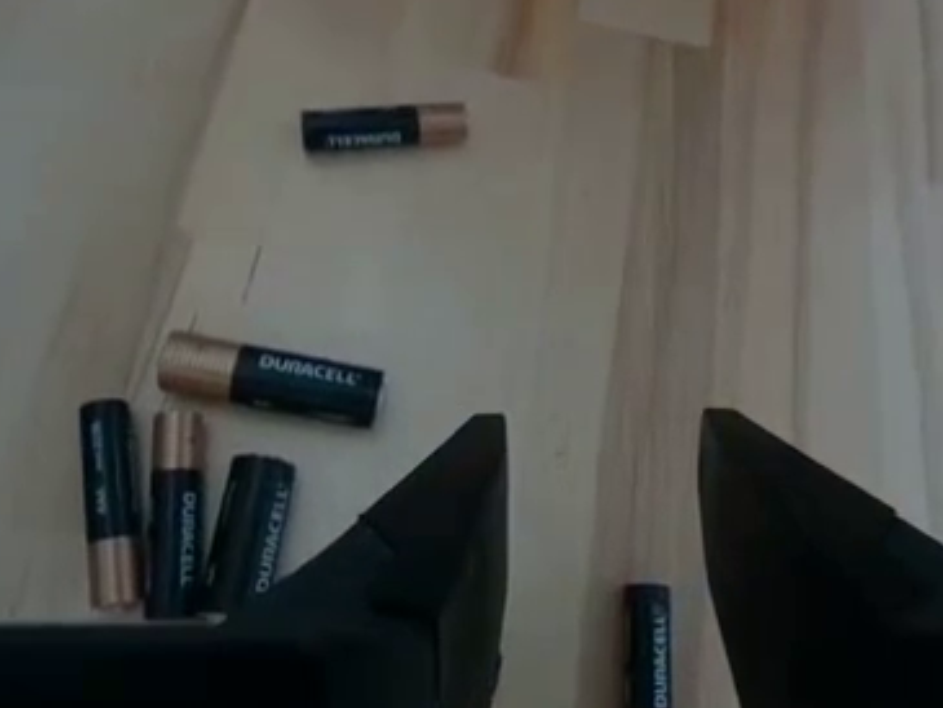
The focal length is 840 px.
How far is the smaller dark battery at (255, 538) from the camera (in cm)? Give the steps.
Physical span: about 1.4 cm
Opposite edges: (215, 530), (283, 545)
Span in pixels = sqrt((283 - 215)^2 + (545 - 530)^2) = 70 px
Depth = focal length * physical span / span in pixels = 840 * 1.4 / 70 = 16.8 cm
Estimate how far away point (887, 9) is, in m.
0.273
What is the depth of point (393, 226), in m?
0.215
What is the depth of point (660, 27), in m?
0.254
